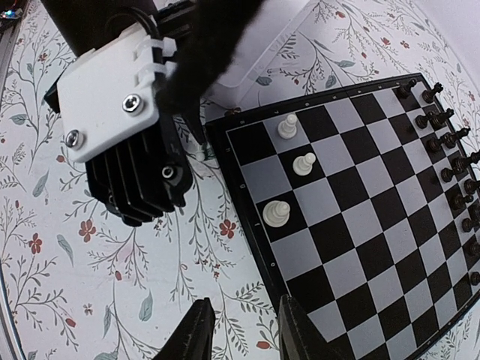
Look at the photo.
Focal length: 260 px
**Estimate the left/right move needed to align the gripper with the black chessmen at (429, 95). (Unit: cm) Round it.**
22 centimetres to the right.

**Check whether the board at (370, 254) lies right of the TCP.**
Yes.

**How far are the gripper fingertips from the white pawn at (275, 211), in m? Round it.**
Approx. 0.09 metres.

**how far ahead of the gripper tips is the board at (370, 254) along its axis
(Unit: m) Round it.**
Approx. 0.08 metres.

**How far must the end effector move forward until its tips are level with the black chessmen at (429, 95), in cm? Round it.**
Approx. 19 centimetres.

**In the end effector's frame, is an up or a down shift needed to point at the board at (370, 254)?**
Down.

